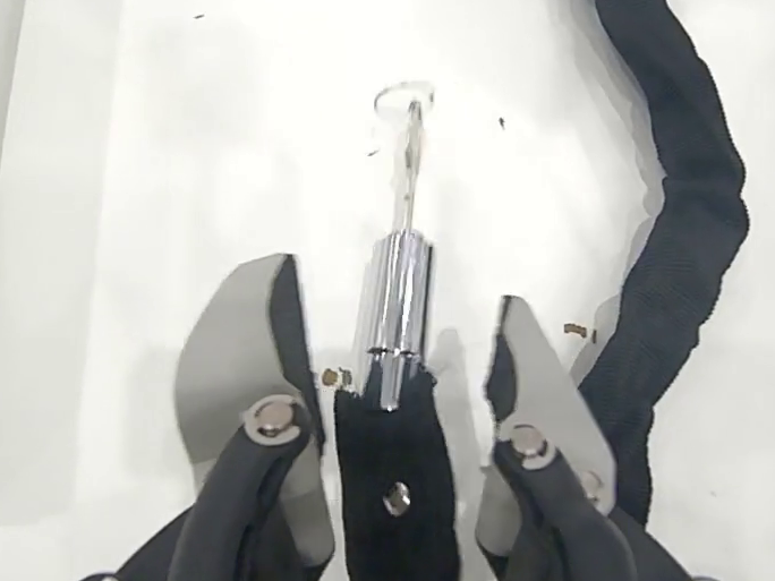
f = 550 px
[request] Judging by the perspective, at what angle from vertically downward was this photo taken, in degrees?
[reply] 13 degrees
